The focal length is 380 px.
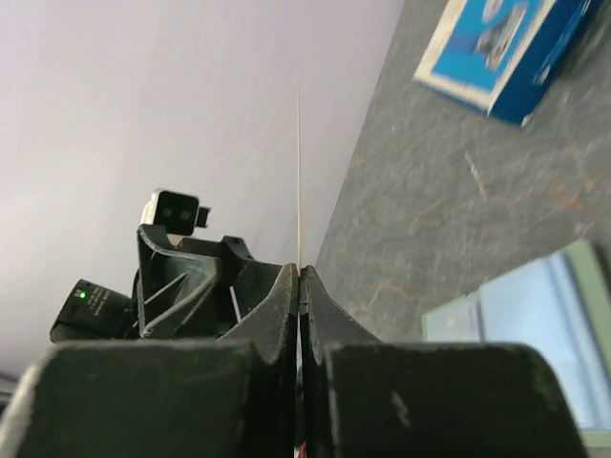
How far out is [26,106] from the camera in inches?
25.00

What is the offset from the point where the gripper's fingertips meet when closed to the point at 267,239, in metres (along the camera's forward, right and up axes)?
(0.602, -0.070, -0.002)

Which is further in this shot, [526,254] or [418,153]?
[418,153]

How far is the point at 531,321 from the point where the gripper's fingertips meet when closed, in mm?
164

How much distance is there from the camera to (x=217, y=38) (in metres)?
0.67

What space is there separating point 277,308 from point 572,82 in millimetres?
283

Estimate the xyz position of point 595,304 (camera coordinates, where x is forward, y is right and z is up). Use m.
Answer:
(0.199, 0.157, -0.040)

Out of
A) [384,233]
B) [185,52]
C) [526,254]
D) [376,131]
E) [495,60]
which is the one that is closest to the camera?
[526,254]

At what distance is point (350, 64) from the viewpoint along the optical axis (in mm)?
718

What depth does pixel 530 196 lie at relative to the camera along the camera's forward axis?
0.27m

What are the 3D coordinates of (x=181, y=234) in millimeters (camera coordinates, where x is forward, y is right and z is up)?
(372, -121, -4)

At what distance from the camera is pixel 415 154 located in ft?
1.49

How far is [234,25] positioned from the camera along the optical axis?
2.202 feet

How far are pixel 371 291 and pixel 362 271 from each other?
0.05 metres

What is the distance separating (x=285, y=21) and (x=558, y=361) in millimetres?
687

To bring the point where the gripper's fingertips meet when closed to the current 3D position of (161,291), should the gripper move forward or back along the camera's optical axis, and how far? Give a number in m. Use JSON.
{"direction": "forward", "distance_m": 0.119}

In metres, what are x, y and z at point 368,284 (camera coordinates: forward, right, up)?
(0.475, 0.081, -0.069)

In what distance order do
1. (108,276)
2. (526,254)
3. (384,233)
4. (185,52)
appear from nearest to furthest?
(526,254) → (384,233) → (185,52) → (108,276)

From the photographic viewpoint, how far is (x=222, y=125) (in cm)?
69.7

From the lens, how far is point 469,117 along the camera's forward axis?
0.37 m

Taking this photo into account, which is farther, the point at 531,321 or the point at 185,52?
the point at 185,52

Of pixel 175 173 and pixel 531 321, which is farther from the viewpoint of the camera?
pixel 175 173

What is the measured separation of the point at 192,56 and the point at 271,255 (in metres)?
0.40

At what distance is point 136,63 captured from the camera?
2.141 feet

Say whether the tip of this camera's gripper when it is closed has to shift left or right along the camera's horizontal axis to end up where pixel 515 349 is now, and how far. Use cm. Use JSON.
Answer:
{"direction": "right", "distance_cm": 2.2}

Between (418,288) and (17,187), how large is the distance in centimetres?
69.8

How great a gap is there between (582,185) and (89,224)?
73.1 cm
